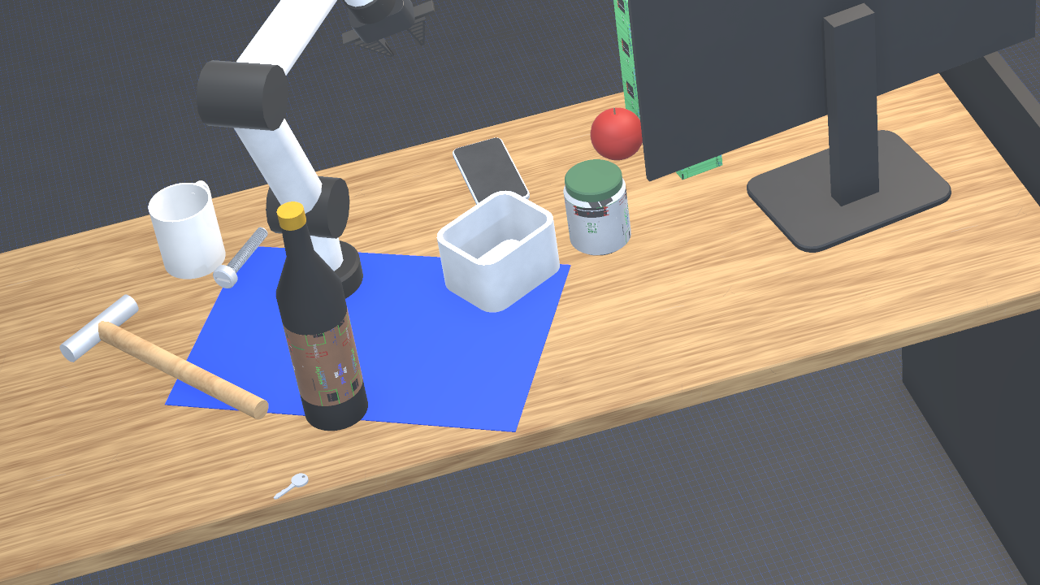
Between the bottle at pixel (x=318, y=330) and pixel (x=377, y=497), the one lying at greater depth is pixel (x=377, y=497).
Looking through the camera, the monitor at pixel (x=801, y=76) is about 2.80 m away.
The image puts the key at pixel (x=296, y=482) at a depth of 2.66 m.
The distance separating the mug at pixel (x=187, y=230) and pixel (x=392, y=203) is roughly 0.28 m.
The estimated distance from the key at pixel (x=296, y=482) to the bottle at pixel (x=318, y=330) is 0.18 m.
Pixel (x=725, y=38) is at a depth of 2.72 m.
